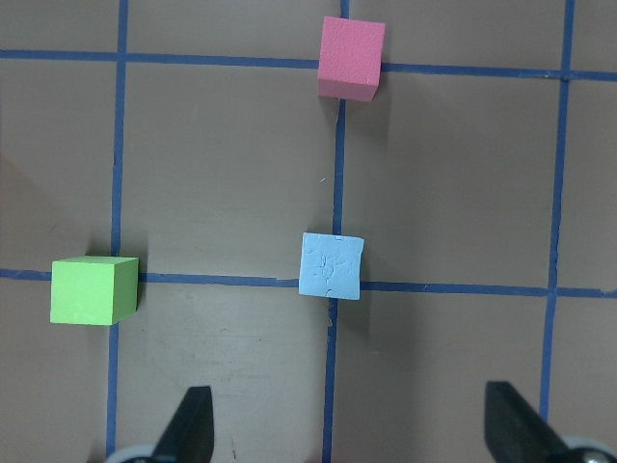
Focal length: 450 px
Compute the distance along the gripper's forward axis from the finger tips to the blue block at pixel x=331, y=258.
[A] 0.16 metres
[B] 0.45 metres
[C] 0.27 metres

[C] 0.27 metres

